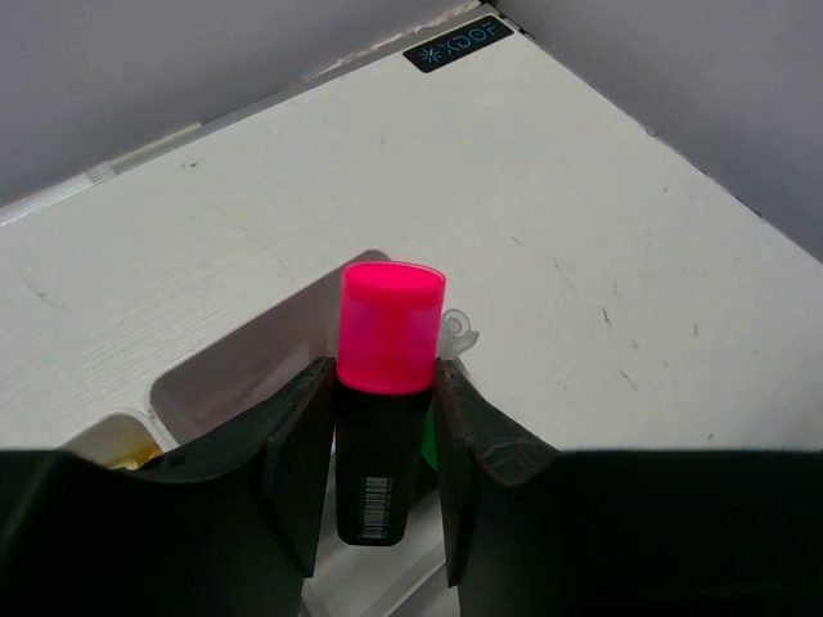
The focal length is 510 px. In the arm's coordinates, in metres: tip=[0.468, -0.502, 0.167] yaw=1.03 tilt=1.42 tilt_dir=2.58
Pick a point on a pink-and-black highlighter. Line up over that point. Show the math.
Pink-and-black highlighter: pixel (390, 328)
Where the gripper would land: (383, 370)
Gap right in the image ≈ 0.000 m
Gap up in the image ≈ -0.001 m
Image right, in the arm's axes = (cos(yaw), sin(yaw)) = (cos(1.03), sin(1.03)) = (0.515, 0.857)
Image up, in the arm's axes = (-sin(yaw), cos(yaw)) = (-0.857, 0.515)
Move = gap right × image right + gap up × image up = 0.000 × (0.515, 0.857) + (-0.001) × (-0.857, 0.515) = (0.001, -0.001) m
New position = tip + move = (0.468, -0.502) + (0.001, -0.001) = (0.469, -0.503) m
Distance to move = √(0.001² + (-0.001)²) = 0.001 m
Lined up before the move (within 0.02 m)? 0.001 < 0.02, so yes
